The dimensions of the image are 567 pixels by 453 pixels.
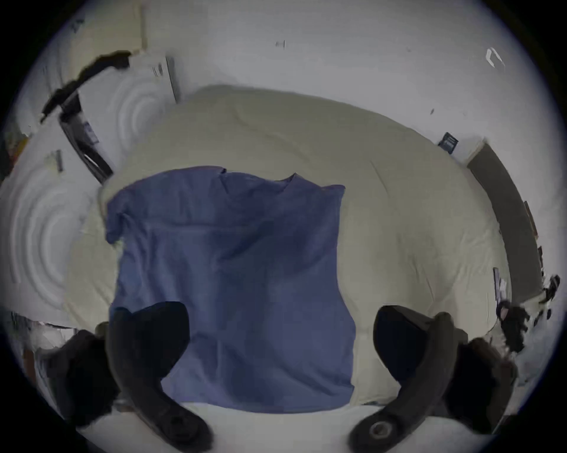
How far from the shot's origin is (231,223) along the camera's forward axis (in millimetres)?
296

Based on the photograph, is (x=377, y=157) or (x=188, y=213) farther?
(x=377, y=157)

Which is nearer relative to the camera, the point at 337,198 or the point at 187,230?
the point at 187,230

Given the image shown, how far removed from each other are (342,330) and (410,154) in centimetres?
70.3

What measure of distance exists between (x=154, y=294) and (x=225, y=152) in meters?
0.36

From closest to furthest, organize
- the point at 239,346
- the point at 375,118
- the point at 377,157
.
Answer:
the point at 239,346 < the point at 377,157 < the point at 375,118

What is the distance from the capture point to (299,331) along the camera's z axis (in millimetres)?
233

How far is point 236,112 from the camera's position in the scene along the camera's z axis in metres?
0.48

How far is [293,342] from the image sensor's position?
0.22 meters

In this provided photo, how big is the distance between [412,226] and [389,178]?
6.24 inches

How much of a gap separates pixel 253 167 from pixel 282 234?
176 mm

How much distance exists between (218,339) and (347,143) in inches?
23.29

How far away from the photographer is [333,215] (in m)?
0.33

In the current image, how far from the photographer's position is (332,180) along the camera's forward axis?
37.8 cm

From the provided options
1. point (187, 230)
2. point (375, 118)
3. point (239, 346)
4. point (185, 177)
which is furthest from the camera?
point (375, 118)

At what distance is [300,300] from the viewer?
25.3cm

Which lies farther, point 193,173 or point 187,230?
point 193,173

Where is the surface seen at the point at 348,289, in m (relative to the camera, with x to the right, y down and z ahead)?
(0.115, 0.112, 0.272)

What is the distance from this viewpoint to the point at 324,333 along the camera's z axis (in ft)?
0.76

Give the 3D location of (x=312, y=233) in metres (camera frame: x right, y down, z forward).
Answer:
(0.053, 0.011, 0.304)

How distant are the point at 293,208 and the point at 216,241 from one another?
0.513 feet

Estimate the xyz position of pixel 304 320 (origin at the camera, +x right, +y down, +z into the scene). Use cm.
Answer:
(3.3, 15.0, 24.1)

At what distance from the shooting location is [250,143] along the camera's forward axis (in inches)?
15.91
